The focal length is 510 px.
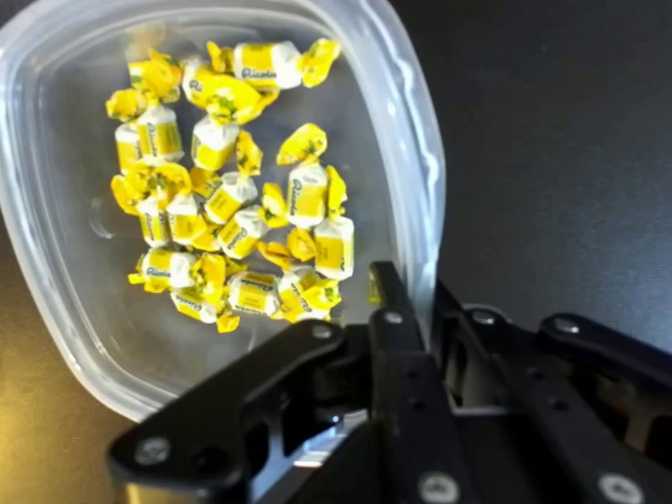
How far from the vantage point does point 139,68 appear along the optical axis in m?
0.19

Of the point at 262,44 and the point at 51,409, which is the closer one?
the point at 262,44

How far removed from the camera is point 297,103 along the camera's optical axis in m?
0.20

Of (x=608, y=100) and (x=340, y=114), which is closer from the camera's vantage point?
(x=340, y=114)

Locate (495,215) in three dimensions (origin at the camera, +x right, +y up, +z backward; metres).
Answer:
(0.082, 0.019, -0.269)

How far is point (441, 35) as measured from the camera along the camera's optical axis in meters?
0.23

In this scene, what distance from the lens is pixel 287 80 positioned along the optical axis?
0.606ft

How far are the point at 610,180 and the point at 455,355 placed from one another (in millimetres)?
176

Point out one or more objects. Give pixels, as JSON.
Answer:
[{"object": "clear bowl", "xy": [14, 176]}]

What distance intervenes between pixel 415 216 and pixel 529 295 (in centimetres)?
16.0

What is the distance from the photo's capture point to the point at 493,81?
9.37 inches

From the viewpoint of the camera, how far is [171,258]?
213mm

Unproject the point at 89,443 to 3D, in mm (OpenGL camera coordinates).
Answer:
(-162, -126, -331)

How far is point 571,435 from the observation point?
0.08m

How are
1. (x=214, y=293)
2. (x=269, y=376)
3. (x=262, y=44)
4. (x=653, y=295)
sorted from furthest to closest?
(x=653, y=295), (x=214, y=293), (x=262, y=44), (x=269, y=376)

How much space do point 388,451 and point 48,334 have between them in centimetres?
27.8

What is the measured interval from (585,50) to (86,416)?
1.128ft

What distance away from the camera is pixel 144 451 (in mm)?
83
